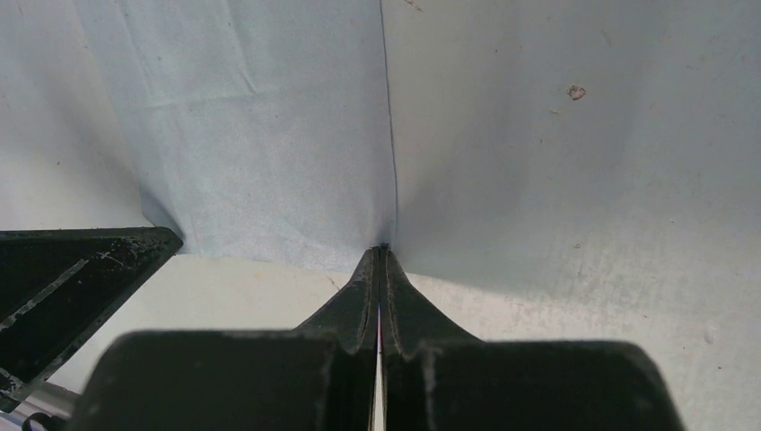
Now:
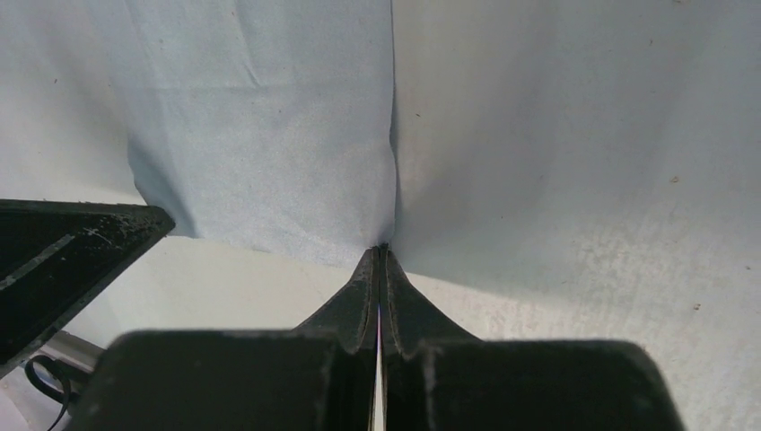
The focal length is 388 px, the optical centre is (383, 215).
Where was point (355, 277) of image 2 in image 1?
on the gripper
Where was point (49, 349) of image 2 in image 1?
[46, 405]
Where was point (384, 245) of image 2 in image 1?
on the gripper
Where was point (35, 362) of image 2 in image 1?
[32, 420]
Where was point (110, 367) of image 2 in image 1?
on the gripper
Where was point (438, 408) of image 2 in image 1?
on the gripper
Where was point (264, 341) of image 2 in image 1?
on the gripper
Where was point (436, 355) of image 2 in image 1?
on the gripper
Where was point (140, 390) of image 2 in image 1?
on the gripper
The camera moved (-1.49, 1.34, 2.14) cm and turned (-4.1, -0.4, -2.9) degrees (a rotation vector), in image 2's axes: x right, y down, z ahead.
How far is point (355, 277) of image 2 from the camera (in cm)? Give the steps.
Same point in image 1: it moves with the camera, so can't triangulate
Estimated depth ≈ 11.2 cm
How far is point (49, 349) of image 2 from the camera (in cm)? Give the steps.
Same point in image 1: (46, 405)
Lens distortion: small
Corrected for the turn = (46, 405) rotated by (4.1, 0.4, 2.9) degrees = (53, 354)
Parallax in y = 354 − 349 = 5 px, too small to triangulate
Estimated depth ≈ 34.1 cm
